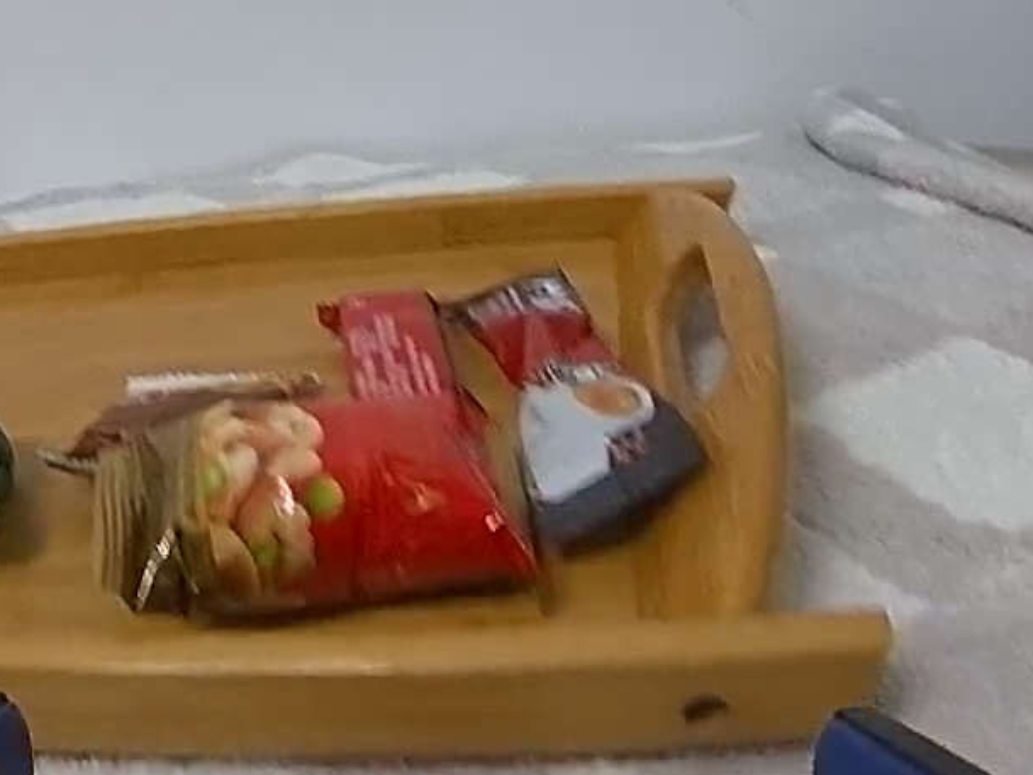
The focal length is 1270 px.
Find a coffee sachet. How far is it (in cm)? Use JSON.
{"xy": [596, 426], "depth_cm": 26.9}
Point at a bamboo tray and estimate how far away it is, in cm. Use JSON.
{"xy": [100, 675], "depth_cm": 22.0}
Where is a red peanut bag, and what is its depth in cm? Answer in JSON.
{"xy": [340, 497], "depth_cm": 23.9}
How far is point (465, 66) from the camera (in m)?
0.671
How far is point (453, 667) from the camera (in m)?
0.210
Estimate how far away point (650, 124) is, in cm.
67.6
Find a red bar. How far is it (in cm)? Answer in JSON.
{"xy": [390, 348], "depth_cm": 33.0}
